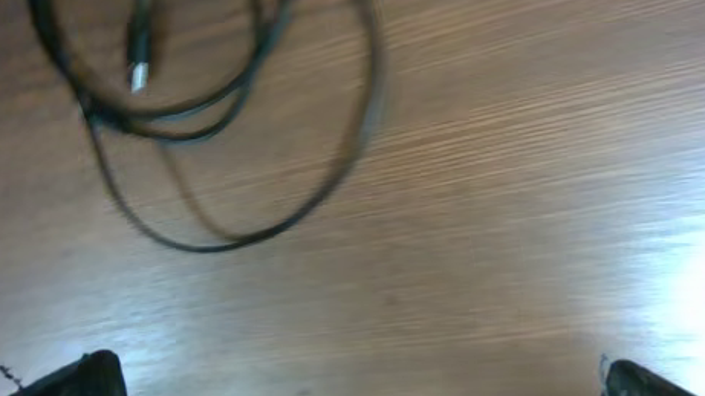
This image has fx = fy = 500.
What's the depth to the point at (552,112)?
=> 0.214 m from the camera.
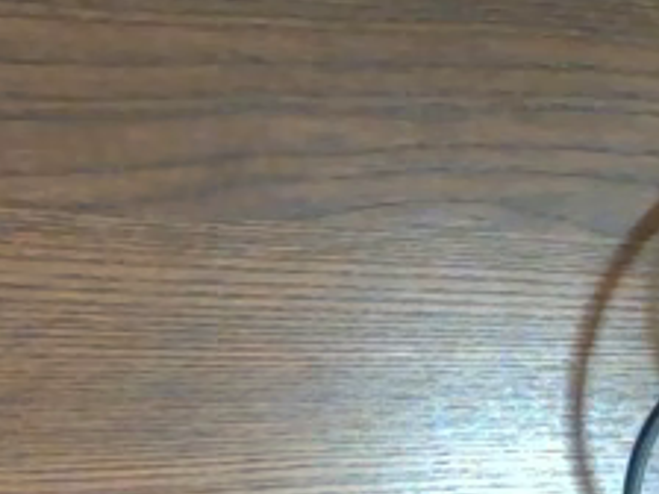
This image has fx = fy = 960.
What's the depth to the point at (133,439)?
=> 0.198 m from the camera.
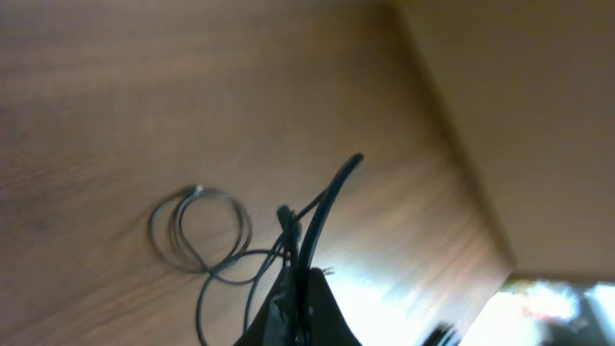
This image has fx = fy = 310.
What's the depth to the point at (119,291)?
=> 0.351 m from the camera.
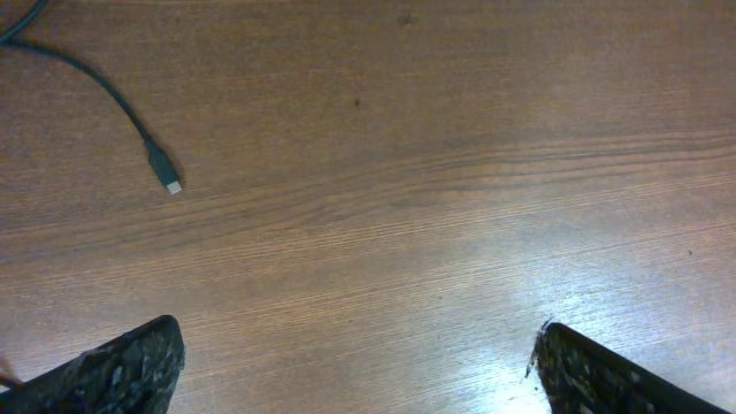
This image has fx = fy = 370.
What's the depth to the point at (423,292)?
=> 0.318 m from the camera.
